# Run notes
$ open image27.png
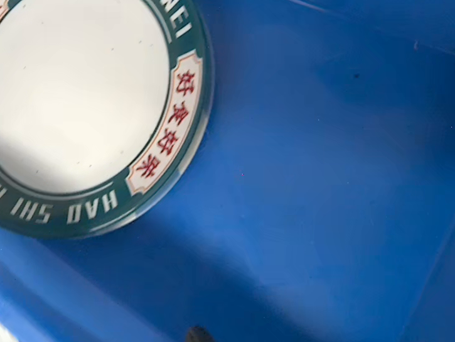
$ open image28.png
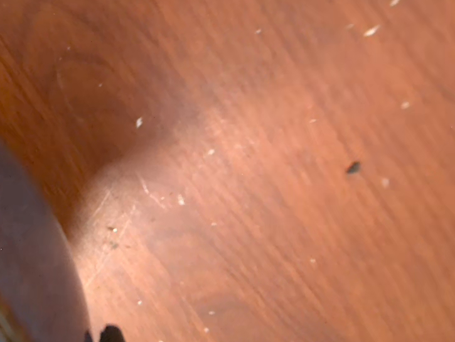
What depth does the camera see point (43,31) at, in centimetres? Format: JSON {"estimate_cm": 11}
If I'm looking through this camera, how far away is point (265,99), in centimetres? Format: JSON {"estimate_cm": 13}
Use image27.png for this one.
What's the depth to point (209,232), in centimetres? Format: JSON {"estimate_cm": 28}
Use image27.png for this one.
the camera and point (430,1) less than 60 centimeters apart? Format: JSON {"estimate": true}
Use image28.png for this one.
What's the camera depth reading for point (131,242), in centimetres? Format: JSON {"estimate_cm": 14}
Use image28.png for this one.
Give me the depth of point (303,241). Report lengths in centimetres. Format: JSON {"estimate_cm": 16}
